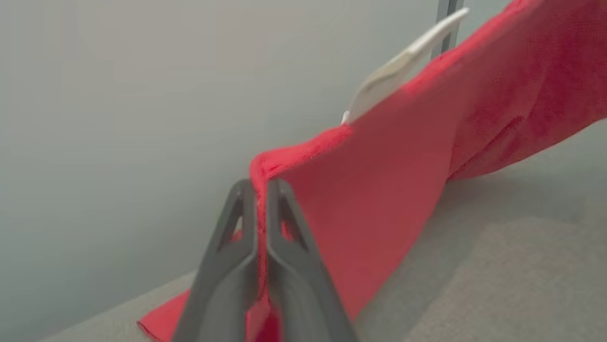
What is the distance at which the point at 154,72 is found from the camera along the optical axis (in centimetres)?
45.3

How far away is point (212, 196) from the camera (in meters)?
0.590

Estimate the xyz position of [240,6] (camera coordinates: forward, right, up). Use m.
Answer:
(0.471, -0.077, 0.200)

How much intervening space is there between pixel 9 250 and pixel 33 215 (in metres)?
0.046

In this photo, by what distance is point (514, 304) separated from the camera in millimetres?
285

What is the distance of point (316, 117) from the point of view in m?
0.643

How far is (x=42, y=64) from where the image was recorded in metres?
0.379

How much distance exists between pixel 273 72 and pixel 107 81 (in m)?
0.220

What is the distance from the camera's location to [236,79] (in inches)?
20.57

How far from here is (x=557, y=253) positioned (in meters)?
0.324

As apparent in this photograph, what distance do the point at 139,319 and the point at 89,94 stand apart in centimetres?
26.5

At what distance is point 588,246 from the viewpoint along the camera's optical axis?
33.0cm

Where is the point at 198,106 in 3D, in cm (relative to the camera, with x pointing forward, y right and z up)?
(51.1, -13.8, 8.3)

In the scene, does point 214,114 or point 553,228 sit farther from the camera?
point 214,114

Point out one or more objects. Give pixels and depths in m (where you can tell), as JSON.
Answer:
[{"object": "red garment", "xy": [476, 112]}, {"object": "bench", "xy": [558, 306], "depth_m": 0.283}]

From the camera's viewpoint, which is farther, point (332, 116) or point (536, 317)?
point (332, 116)

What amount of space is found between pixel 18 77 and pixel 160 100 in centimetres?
15.3

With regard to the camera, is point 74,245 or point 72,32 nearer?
point 72,32
